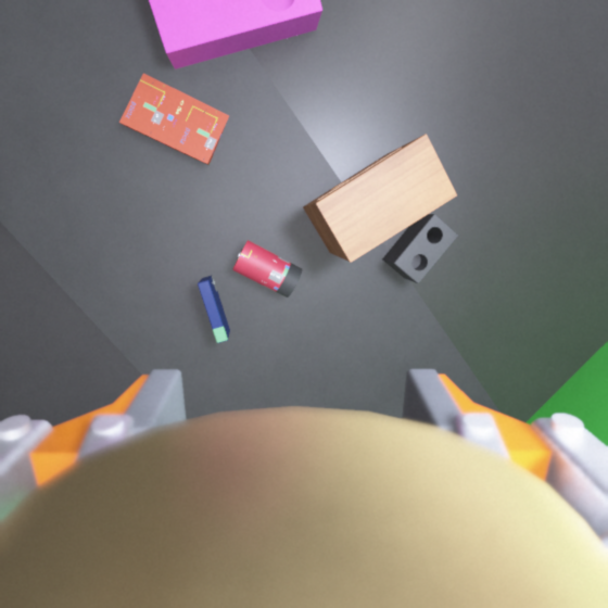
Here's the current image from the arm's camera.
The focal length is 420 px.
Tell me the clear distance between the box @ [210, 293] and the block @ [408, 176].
0.11 m
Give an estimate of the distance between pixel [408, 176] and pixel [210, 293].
0.20 m
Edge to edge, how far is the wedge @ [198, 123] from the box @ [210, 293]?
0.11 m
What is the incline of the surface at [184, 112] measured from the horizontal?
16°
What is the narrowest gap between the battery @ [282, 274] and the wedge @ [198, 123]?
0.08 m
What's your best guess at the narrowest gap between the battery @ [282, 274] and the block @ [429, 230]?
0.09 m
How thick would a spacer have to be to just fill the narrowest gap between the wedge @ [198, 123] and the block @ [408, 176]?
0.10 m
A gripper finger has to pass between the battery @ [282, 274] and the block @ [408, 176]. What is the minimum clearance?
0.03 m
